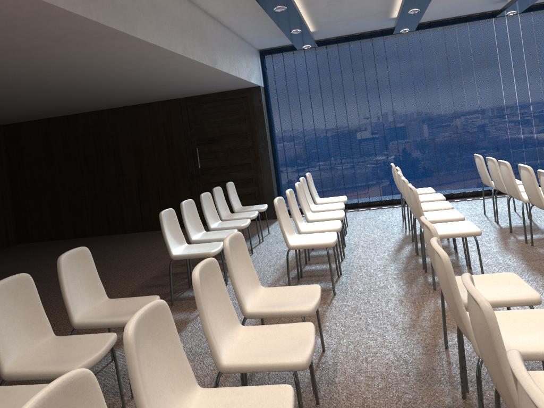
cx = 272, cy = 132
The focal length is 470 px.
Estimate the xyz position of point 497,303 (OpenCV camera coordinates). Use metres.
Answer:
(1.22, 0.92, 2.51)

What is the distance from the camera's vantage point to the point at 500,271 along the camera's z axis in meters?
4.30

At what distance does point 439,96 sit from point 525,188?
3.68m

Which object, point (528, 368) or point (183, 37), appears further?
point (183, 37)

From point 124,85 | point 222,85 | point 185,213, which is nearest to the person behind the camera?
point 185,213

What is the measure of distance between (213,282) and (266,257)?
3.44m

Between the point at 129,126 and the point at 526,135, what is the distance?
716cm

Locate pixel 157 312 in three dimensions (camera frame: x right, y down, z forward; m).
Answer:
(-0.47, 0.73, 1.90)

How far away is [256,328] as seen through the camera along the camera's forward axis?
2544 mm

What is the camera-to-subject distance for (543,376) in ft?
5.76

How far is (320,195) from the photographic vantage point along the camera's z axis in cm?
859

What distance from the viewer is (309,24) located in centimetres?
718

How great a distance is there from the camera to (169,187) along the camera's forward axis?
8884 millimetres

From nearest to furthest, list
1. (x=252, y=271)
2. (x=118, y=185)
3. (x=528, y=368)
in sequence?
1. (x=528, y=368)
2. (x=252, y=271)
3. (x=118, y=185)

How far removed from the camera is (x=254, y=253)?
6.16 m

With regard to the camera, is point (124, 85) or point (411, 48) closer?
point (124, 85)

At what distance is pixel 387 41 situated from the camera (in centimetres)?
831

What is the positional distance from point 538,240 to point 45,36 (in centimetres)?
525

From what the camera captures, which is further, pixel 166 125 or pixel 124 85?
pixel 166 125

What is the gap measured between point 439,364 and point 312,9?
4.69m

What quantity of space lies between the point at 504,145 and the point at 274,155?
13.1ft

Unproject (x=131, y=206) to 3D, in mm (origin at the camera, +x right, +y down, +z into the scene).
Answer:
(-2726, 1452, 9034)

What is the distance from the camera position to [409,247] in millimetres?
5472
